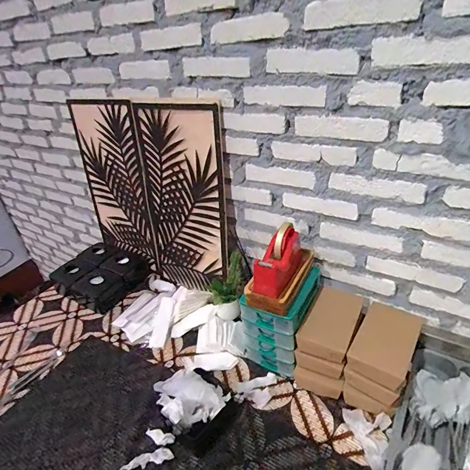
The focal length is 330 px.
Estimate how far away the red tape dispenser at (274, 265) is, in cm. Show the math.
Edge pixels: (297, 232), (253, 291)
Actual span ≈ 16.6 cm
Span in the image = √((297 − 253)² + (291 − 232)²) = 74 px
Distance = focal length × actual span / span in the image = 330 × 16.6 / 74 = 74.0 cm
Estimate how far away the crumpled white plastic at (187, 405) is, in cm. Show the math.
Edge pixels: (164, 416), (219, 386)
Actual span ≈ 14.0 cm
Span in the image = √((219 − 164)² + (416 − 386)²) = 63 px
Distance = focal length × actual span / span in the image = 330 × 14.0 / 63 = 73.3 cm
